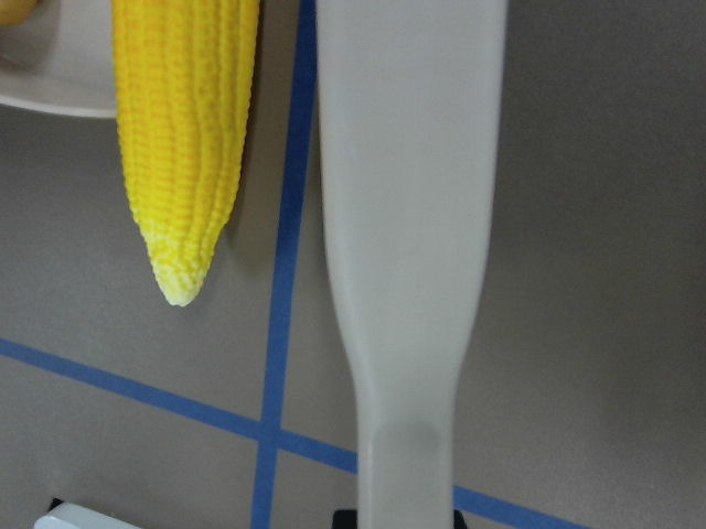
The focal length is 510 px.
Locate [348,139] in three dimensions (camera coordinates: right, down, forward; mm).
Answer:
(-1, -25, 101)

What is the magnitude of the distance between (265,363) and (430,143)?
0.503 feet

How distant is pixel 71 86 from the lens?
221mm

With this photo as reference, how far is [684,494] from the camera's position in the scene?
17.9cm

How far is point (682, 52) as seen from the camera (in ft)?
0.507

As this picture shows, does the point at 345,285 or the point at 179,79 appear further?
the point at 179,79

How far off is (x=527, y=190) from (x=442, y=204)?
8.6 centimetres

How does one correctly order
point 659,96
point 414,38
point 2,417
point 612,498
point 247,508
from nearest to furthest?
point 414,38, point 659,96, point 612,498, point 247,508, point 2,417

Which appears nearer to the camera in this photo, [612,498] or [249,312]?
[612,498]

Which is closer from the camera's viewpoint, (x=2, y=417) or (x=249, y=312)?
(x=249, y=312)

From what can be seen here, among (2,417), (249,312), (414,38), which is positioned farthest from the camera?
(2,417)

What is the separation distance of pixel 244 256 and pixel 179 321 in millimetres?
49

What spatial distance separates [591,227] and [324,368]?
0.118 metres

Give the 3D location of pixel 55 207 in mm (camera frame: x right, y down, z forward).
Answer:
(-146, -27, 249)

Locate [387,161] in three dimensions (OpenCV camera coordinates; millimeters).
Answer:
(7, -20, 101)

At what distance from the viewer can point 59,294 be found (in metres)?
0.260

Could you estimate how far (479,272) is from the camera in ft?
0.357

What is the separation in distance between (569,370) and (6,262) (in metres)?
0.277

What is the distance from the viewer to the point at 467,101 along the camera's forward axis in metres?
0.101

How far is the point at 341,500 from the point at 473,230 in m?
0.169

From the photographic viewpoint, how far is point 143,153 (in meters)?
0.177

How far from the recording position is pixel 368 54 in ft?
0.325

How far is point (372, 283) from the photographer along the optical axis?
4.15 inches
